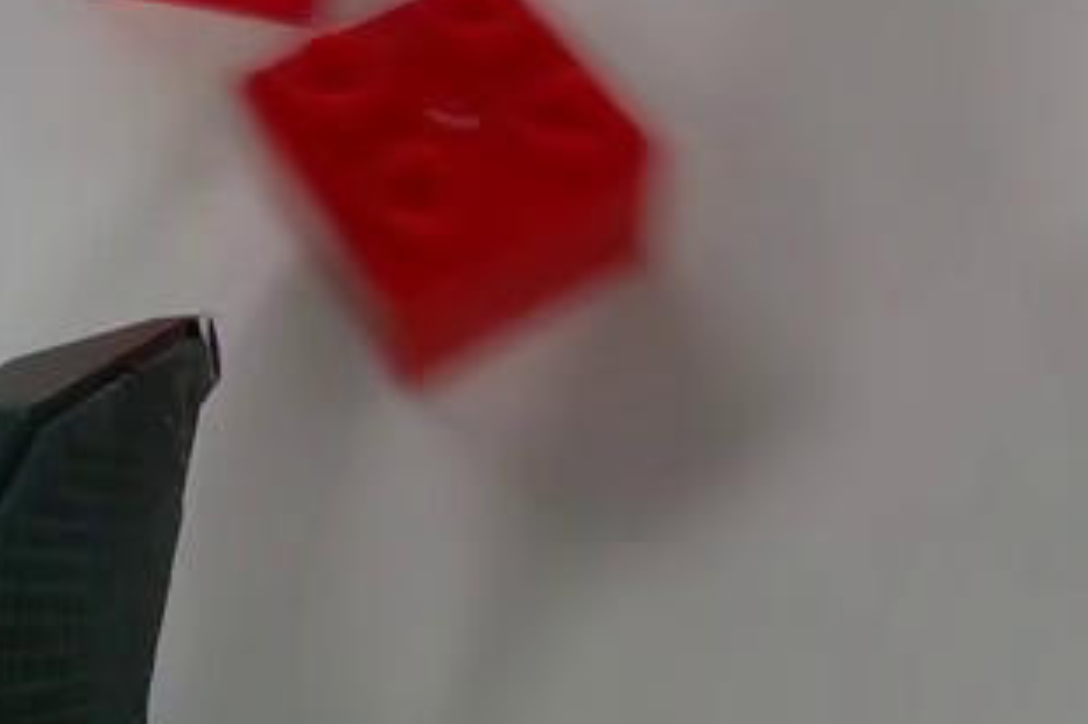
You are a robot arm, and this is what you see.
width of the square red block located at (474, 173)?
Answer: 1.3in
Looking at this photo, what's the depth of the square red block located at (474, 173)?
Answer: 5.5in
